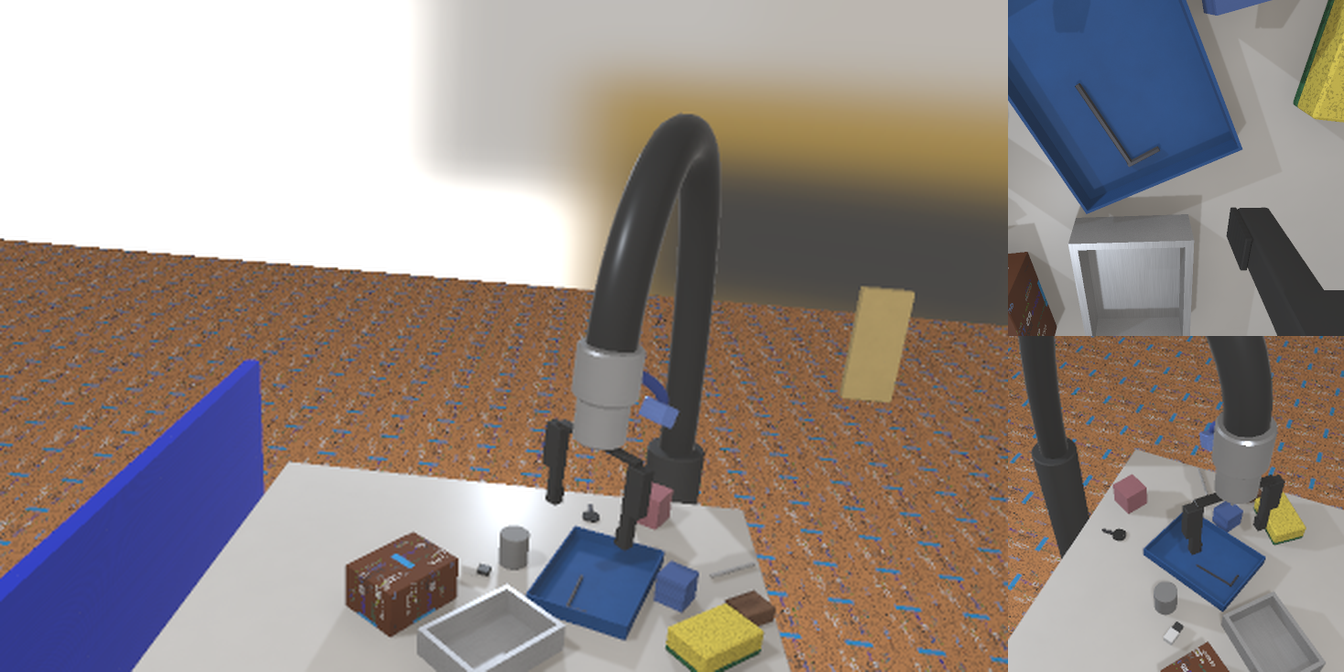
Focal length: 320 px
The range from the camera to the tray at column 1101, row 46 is 0.19 m.
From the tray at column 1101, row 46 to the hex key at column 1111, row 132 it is 0.06 m.
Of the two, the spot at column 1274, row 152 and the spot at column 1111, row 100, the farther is the spot at column 1274, row 152.
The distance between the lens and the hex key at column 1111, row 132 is 0.22 m.
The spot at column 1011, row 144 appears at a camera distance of 0.22 m.
